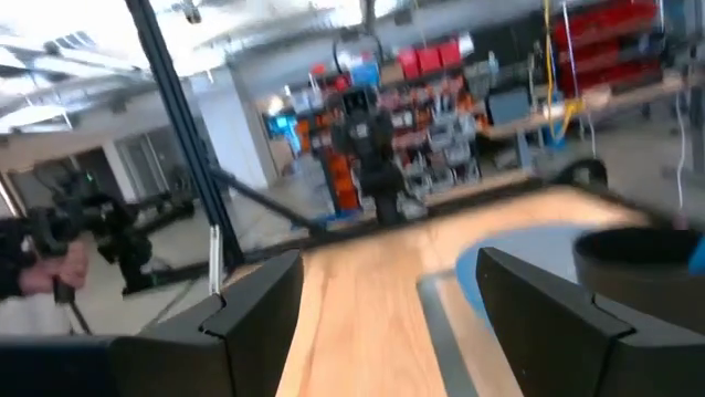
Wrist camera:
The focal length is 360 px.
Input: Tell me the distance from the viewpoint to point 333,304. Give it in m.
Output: Measured from the camera, point 333,304 is 0.529 metres away.
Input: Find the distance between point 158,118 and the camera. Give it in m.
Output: Along the camera's viewing axis, point 158,118 is 4.550 metres out.
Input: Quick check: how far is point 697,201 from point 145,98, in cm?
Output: The 3D distance between point 697,201 and point 145,98 comes to 550.0 centimetres.
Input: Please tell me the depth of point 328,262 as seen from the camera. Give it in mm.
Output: The range from the camera to point 328,262 is 693 millimetres.
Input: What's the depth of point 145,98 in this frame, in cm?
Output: The camera sees point 145,98 at a depth of 449.7 centimetres.
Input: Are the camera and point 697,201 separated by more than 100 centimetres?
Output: yes
